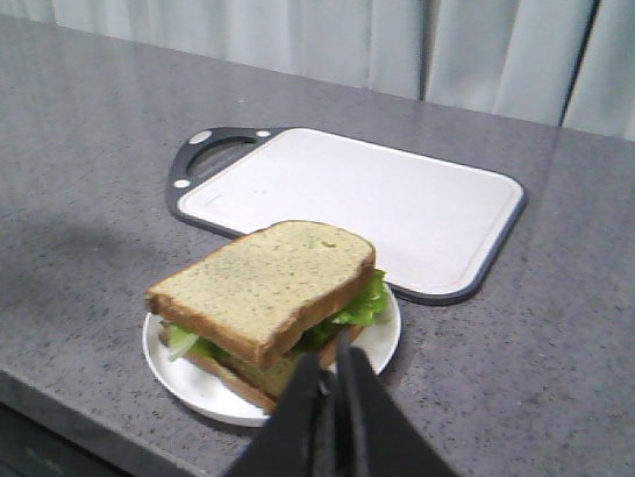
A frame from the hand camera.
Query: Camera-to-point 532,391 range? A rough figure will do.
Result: Approximately 390mm.
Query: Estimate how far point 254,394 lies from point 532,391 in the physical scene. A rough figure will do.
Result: Approximately 188mm.
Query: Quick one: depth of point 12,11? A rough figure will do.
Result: Approximately 1197mm.
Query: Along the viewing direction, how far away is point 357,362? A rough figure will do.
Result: Approximately 107mm.
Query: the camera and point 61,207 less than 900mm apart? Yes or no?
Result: Yes.
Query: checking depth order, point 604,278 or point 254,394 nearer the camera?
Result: Point 254,394.
